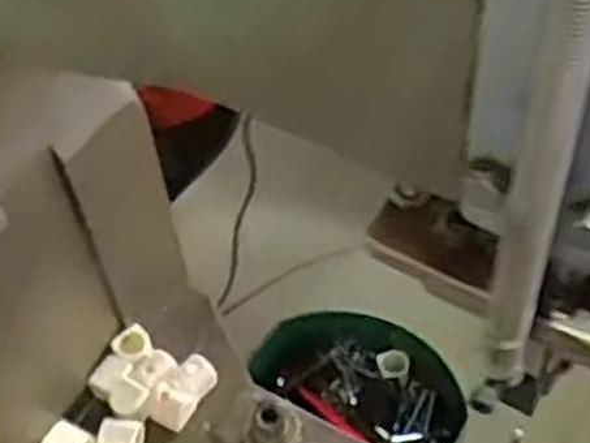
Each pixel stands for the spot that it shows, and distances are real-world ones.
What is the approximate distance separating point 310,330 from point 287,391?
4.4 centimetres

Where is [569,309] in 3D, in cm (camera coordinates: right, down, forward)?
(7.0, 2.2, 25.1)

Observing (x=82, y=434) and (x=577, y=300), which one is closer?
(x=577, y=300)

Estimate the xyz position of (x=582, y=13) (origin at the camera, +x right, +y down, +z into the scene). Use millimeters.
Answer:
(49, -36, 169)

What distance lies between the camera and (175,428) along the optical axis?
0.614 meters

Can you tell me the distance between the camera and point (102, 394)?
2.028 feet

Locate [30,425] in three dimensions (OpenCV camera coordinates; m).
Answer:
(-0.154, 0.119, 0.609)

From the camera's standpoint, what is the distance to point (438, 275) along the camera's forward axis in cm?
26.1

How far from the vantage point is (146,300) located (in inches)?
25.83

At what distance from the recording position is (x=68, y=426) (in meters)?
0.605

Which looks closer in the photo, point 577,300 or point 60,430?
point 577,300

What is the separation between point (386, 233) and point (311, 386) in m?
0.436

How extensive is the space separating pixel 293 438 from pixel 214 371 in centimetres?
8.8

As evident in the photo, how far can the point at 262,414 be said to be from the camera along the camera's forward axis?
22.14 inches

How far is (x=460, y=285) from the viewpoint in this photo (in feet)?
0.852

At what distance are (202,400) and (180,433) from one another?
0.91 inches

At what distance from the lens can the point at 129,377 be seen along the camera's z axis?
620 mm

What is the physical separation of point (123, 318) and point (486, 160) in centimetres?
44.8

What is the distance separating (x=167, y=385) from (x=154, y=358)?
2.1 centimetres

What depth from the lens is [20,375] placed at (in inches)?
25.26
